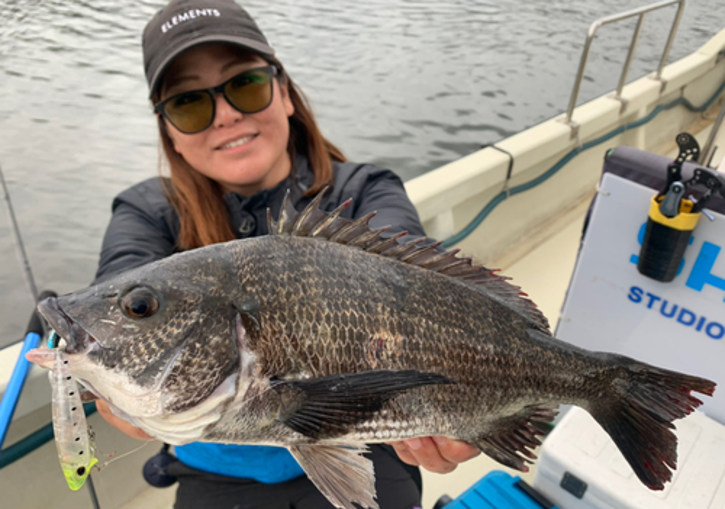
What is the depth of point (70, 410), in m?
0.286
